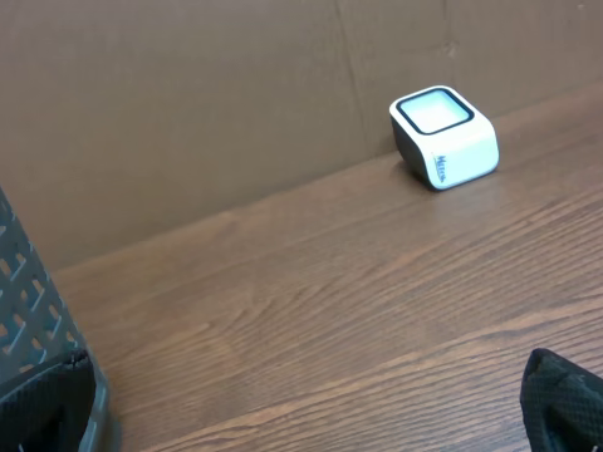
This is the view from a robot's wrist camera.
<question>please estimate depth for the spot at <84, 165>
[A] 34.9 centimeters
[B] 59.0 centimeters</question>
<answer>B</answer>
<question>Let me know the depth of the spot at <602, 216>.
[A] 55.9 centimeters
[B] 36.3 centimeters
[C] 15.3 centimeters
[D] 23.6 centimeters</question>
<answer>B</answer>
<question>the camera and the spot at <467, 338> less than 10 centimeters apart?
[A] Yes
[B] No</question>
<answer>B</answer>
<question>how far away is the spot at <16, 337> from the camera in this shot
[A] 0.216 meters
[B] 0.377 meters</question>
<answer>A</answer>
